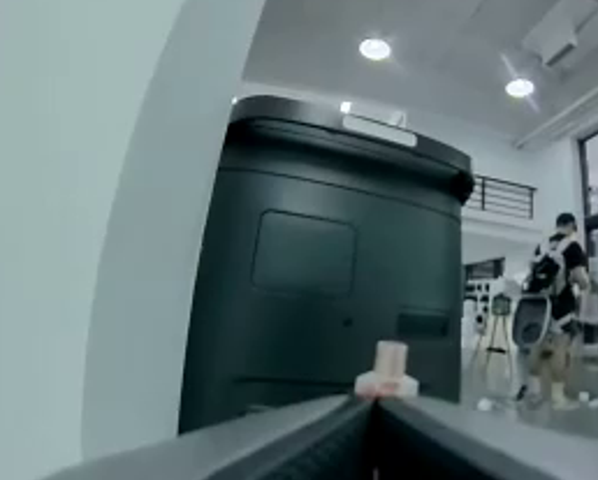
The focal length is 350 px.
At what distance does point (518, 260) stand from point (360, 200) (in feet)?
21.536

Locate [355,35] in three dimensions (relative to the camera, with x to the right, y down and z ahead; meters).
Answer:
(0.823, -3.265, 5.010)

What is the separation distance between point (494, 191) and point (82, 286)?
6.954 meters

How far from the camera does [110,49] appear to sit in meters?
0.242

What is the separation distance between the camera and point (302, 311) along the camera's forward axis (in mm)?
527

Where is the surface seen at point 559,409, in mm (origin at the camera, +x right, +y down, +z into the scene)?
(1918, 1334, 2063)

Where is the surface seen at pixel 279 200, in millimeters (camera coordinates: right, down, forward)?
(-32, -62, 553)

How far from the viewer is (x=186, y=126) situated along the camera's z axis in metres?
0.326

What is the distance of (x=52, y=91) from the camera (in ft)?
0.775

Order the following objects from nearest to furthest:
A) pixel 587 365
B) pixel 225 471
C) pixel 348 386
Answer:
pixel 225 471 < pixel 348 386 < pixel 587 365

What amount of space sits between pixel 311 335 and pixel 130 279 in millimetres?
319

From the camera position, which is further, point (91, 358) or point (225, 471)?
point (91, 358)

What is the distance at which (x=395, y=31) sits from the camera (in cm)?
474.4

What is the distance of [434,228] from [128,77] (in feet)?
1.740

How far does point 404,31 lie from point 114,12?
5667mm

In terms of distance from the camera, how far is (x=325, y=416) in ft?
0.315

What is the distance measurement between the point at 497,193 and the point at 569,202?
1.377 metres

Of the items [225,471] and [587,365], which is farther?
[587,365]

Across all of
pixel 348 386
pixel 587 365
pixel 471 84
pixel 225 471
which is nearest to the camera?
pixel 225 471

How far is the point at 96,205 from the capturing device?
0.225 meters

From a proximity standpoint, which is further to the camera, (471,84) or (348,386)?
(471,84)

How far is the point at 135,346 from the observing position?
28.3 cm

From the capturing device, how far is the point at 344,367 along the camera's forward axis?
525 millimetres
